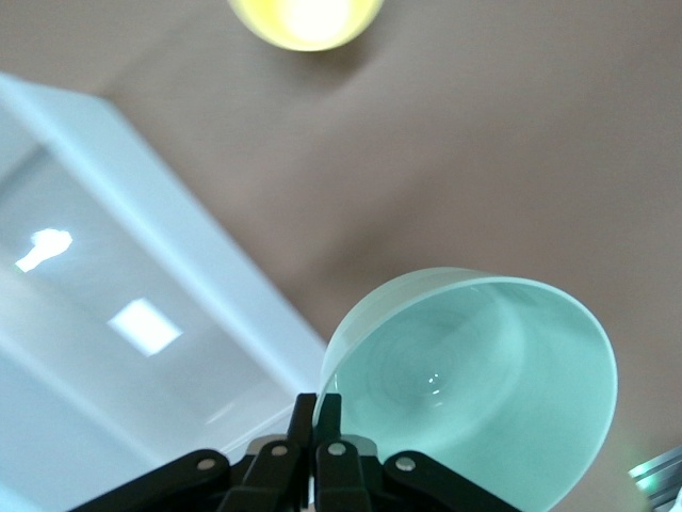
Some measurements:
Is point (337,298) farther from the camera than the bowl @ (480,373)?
yes
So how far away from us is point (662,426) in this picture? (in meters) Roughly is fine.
Roughly 0.42 meters from the viewpoint.
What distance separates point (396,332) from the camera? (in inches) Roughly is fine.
Approximately 8 inches.
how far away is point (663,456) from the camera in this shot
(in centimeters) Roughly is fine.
Looks like 44 centimeters.
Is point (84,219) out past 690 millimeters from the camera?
no
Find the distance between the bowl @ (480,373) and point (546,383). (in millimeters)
34 millimeters
